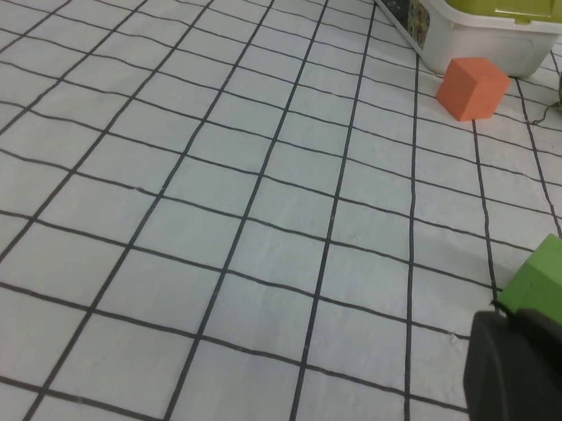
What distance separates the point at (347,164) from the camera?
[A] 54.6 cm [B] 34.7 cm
[B] 34.7 cm
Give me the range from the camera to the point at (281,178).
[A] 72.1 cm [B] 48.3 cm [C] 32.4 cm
[C] 32.4 cm
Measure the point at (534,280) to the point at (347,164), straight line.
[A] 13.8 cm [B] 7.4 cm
[A] 13.8 cm
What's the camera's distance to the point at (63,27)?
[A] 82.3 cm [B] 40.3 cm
[B] 40.3 cm
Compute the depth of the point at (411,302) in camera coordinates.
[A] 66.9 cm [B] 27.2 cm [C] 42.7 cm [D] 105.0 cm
[B] 27.2 cm
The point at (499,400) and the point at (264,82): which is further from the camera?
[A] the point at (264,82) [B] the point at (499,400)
[A] the point at (264,82)
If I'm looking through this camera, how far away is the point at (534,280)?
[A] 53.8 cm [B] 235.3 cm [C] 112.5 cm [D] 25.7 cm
[D] 25.7 cm
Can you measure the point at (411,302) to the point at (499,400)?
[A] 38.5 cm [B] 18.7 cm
[B] 18.7 cm
